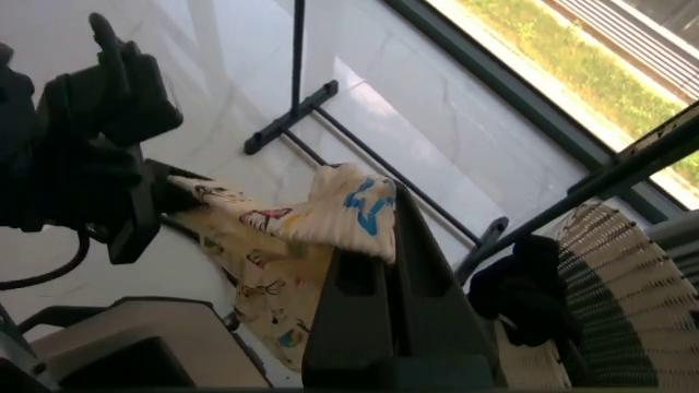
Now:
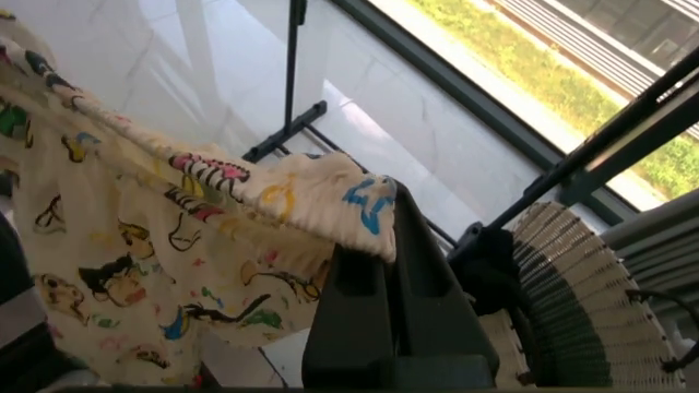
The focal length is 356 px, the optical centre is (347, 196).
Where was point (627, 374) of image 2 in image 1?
out of view
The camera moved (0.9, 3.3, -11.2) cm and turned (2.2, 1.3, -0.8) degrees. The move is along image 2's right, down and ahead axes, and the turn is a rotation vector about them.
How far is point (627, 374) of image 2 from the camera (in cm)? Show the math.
Match in image 1: out of view, so can't triangulate
Depth by eye ~ 89.7 cm
